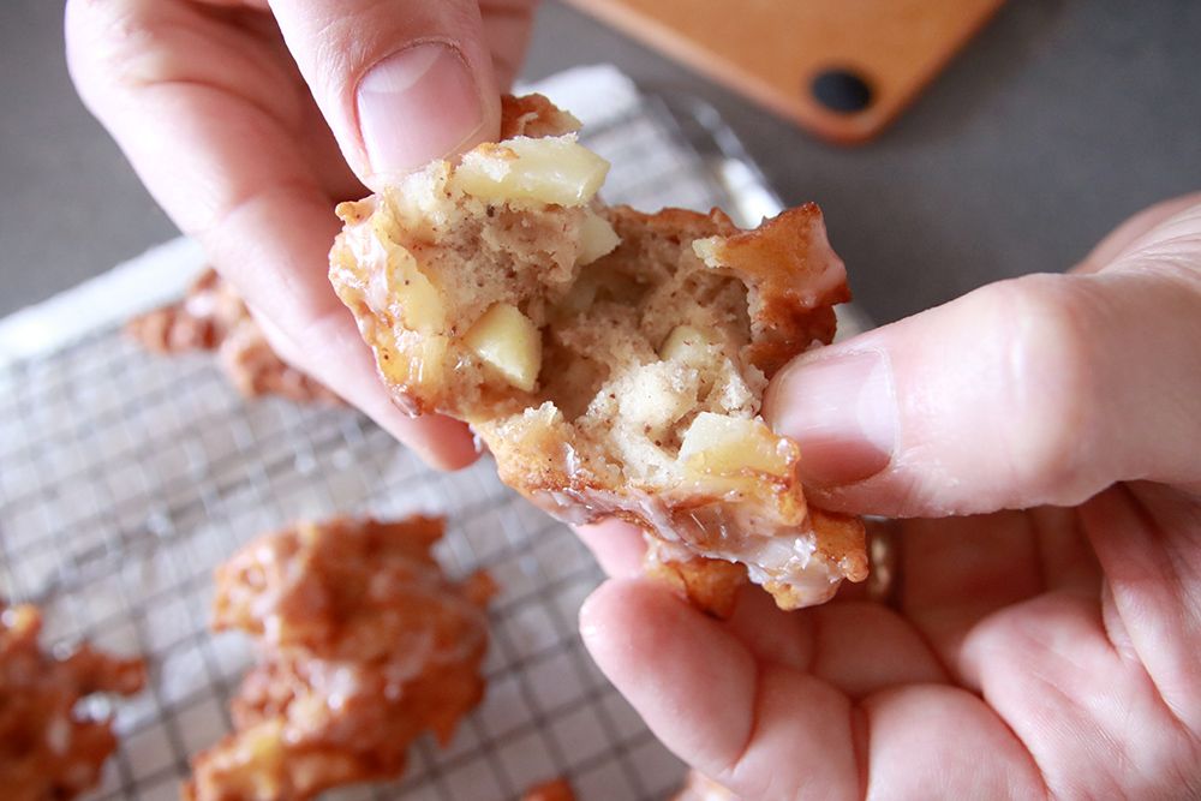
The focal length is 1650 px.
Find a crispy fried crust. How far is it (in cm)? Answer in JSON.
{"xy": [608, 354], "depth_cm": 17.9}
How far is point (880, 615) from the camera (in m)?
0.22
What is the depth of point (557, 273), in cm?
17.8
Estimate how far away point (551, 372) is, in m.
0.18
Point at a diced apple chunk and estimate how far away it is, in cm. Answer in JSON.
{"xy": [531, 172], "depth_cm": 17.1}
